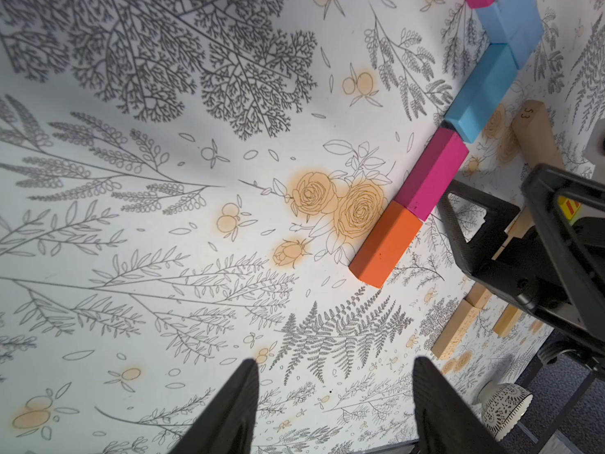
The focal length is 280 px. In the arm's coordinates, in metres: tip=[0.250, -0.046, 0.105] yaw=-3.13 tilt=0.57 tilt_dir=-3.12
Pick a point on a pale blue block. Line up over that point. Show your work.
Pale blue block: pixel (513, 15)
Spot straight below the gripper: (250, 244)
Gap right in the image ≈ 0.178 m
Gap up in the image ≈ 0.115 m
Image right, in the arm's axes = (cos(yaw), sin(yaw)) = (cos(-3.13), sin(-3.13)) = (-1.000, -0.012)
Image up, in the arm's axes = (-sin(yaw), cos(yaw)) = (0.012, -1.000)
Move = gap right · image right + gap up · image up = 0.178 · (-1.000, -0.012) + 0.115 · (0.012, -1.000) = (-0.177, -0.117) m
New position = tip + move = (0.250, -0.046) + (-0.177, -0.117) = (0.073, -0.163) m
Length of the move = √((-0.177)² + (-0.117)²) = 0.212 m
Lined up already (within 0.02 m)? 0.212 ≥ 0.02, so no
